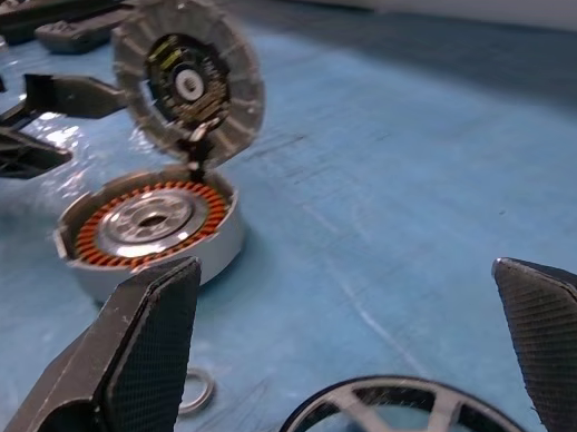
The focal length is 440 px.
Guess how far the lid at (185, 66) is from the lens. about 23.2 cm
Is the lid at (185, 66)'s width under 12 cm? yes
